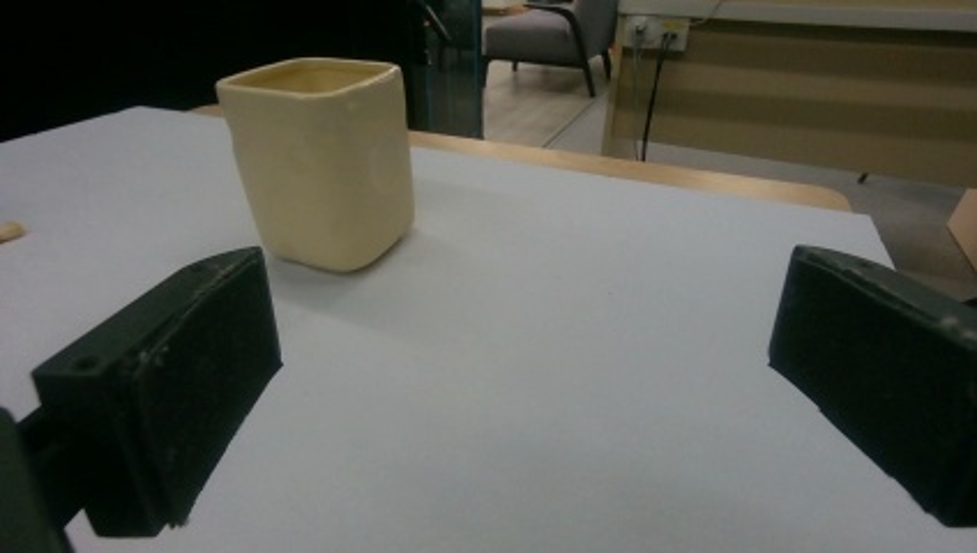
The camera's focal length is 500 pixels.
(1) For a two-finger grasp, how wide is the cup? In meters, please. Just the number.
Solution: 0.098
